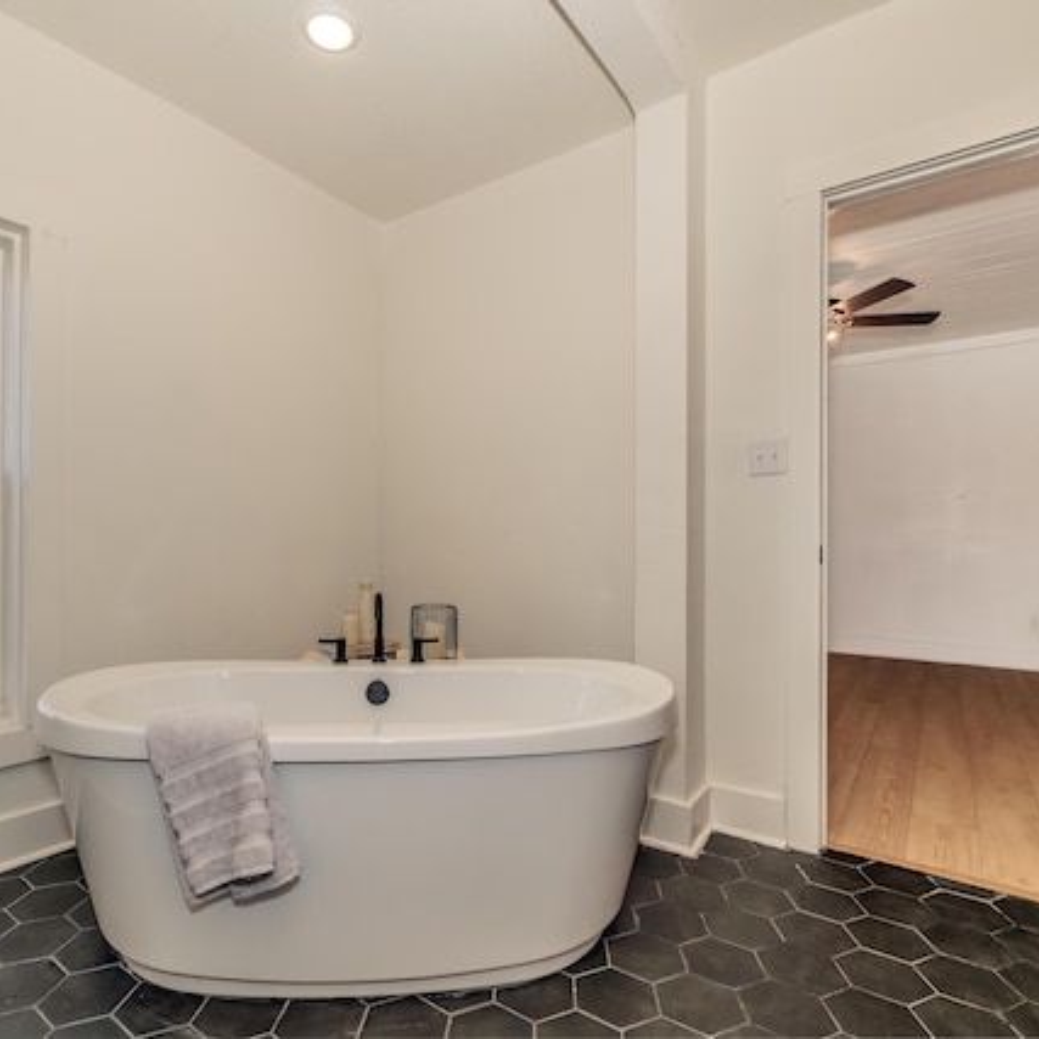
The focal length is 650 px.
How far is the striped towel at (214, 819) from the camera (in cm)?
122.8
